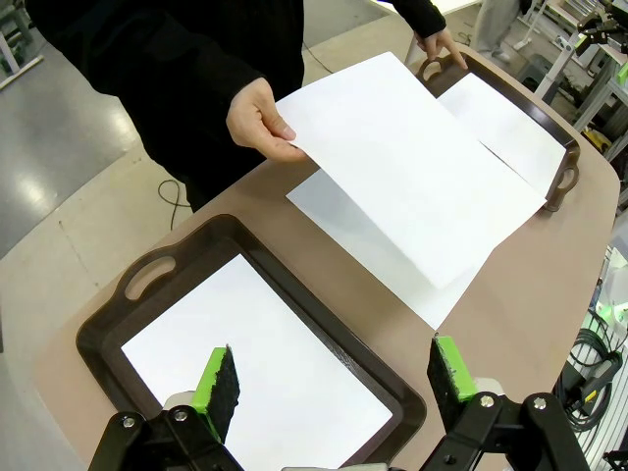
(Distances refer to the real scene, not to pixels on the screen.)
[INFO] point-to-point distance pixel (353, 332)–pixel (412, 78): 14.0 inches
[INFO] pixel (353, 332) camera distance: 17.0 inches
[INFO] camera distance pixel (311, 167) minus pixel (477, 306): 3.1 inches
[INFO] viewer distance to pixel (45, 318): 48.5 inches
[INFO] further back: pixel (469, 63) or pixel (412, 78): Pixel (469, 63)
